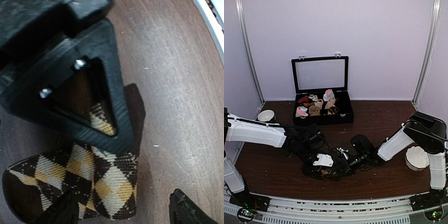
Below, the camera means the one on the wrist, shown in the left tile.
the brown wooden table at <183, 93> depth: 12 centimetres
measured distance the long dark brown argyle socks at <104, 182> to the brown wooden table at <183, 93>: 9 centimetres
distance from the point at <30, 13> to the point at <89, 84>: 9 centimetres
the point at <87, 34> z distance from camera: 7 centimetres
